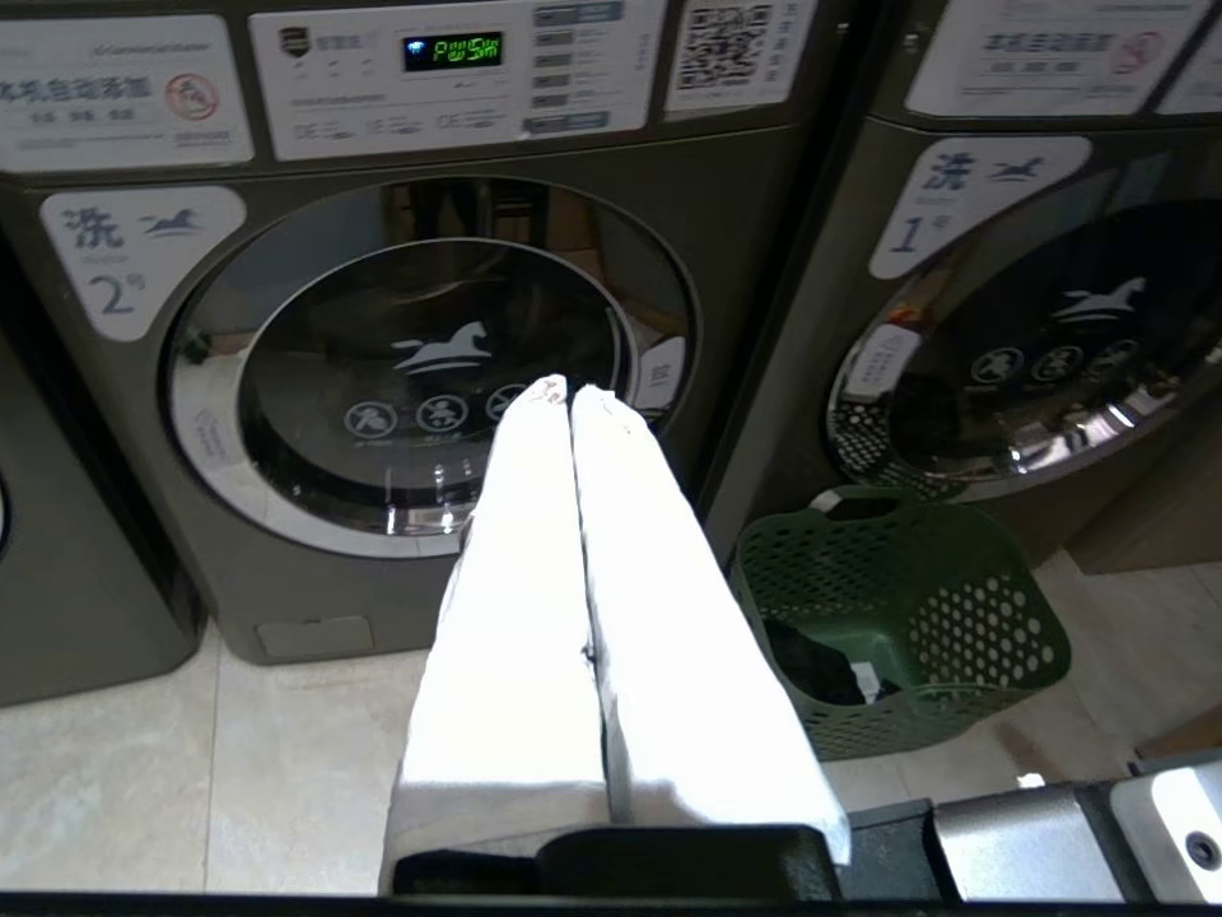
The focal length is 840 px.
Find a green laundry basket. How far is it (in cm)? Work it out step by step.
Position in the image: (899, 613)
Opposite edges: (837, 489), (961, 731)
Span in pixels = √((961 - 837)² + (731 - 489)²) = 272 px
Real span ≈ 37.9 cm
Distance = focal length × real span / span in pixels = 840 × 37.9 / 272 = 117.0 cm
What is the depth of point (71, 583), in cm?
103.4
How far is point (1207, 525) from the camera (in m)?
1.304
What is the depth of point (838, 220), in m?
0.776
